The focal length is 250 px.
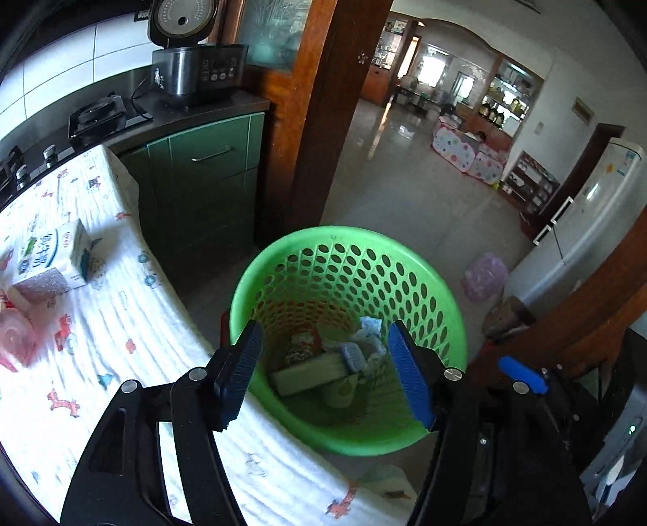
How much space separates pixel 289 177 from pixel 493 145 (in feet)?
13.184

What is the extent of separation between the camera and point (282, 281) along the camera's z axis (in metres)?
0.313

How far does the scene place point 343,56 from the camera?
0.562 meters

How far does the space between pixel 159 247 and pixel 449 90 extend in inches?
208.63

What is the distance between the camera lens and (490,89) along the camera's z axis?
277.2cm

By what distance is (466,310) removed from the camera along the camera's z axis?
4.331 ft

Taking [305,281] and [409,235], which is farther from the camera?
[409,235]

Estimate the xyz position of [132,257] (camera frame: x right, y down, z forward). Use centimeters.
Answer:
(-20.1, -0.4, 20.3)

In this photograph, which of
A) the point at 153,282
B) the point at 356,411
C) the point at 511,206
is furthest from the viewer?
the point at 511,206

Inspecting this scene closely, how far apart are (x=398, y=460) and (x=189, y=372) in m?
0.990

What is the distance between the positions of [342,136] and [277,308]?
0.788 metres

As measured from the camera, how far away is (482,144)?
2.914 metres

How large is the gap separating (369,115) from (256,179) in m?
3.434

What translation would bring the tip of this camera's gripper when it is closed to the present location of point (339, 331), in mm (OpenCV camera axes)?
(25, 90, 300)

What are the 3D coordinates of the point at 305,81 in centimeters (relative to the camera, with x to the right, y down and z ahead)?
(-5.8, -51.9, 58.6)

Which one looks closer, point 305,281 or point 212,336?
point 305,281

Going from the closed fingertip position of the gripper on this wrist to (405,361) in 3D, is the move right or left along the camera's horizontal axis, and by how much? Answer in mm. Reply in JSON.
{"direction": "right", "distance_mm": 33}

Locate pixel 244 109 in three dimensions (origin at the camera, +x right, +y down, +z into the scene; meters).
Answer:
(-0.238, -0.446, 0.608)

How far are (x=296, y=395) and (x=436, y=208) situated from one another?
204.0 cm

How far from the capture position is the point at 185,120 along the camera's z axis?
488mm

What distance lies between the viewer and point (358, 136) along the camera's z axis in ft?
8.658

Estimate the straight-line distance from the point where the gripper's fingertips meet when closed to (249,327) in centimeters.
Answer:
4.2

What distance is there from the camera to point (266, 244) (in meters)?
1.121

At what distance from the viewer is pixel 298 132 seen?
707 millimetres

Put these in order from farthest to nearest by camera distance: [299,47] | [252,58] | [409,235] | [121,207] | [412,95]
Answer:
[412,95]
[409,235]
[252,58]
[299,47]
[121,207]

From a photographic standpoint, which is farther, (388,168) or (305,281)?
(388,168)

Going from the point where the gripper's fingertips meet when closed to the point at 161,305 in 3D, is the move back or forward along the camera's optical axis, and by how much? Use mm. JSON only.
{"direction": "forward", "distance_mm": 54}
